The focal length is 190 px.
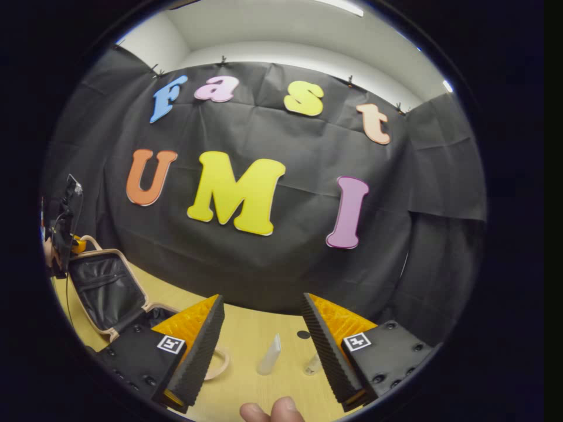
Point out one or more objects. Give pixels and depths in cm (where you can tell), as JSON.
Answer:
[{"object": "small bottle", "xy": [313, 364]}, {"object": "table", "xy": [250, 334], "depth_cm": 53.9}, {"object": "white tube", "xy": [269, 354]}, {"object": "open lid", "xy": [107, 287]}]

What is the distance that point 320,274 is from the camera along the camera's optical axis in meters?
0.770

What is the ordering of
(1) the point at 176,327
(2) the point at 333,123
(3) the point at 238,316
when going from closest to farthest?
(1) the point at 176,327, (3) the point at 238,316, (2) the point at 333,123

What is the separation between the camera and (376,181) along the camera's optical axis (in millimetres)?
798

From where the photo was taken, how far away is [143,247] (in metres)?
0.747

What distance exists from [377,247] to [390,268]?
0.487ft

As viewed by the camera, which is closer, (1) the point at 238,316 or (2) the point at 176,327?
(2) the point at 176,327

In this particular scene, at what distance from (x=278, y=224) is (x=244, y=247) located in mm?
169

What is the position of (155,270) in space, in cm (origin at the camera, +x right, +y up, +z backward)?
(-61.3, -32.1, -75.1)

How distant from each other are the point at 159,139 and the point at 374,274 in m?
1.283

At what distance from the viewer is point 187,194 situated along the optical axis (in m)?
0.766

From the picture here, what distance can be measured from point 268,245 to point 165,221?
48.3 cm

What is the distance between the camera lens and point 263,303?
76.6 centimetres

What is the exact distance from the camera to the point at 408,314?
684 mm

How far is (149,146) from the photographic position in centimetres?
76.1

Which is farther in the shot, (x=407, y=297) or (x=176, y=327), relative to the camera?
(x=407, y=297)

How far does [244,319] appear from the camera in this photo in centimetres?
64.0

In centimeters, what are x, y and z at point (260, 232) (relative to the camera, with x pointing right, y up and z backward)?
(-8.2, -9.8, -76.2)
